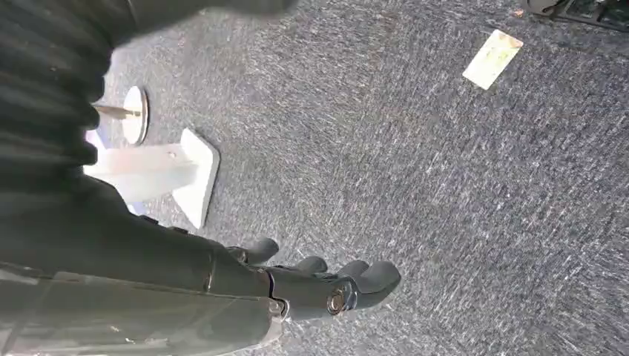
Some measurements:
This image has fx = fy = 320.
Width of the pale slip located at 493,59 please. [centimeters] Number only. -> 5.6
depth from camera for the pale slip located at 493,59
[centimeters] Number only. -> 55.0
